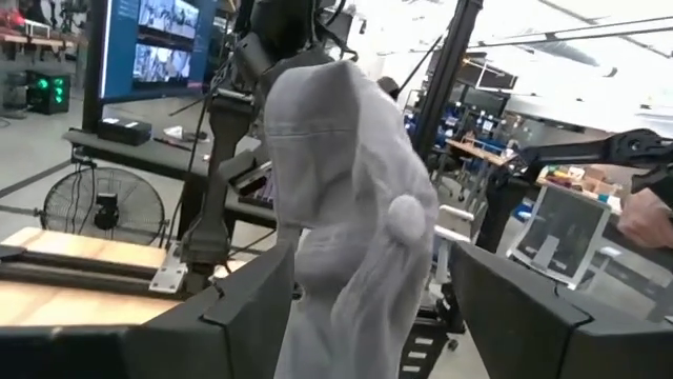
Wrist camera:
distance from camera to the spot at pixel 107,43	87.1 cm
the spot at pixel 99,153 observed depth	97.7 cm
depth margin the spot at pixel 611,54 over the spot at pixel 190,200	348.6 cm
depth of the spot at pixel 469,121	529.5 cm
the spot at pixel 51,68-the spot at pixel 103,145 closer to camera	the spot at pixel 103,145
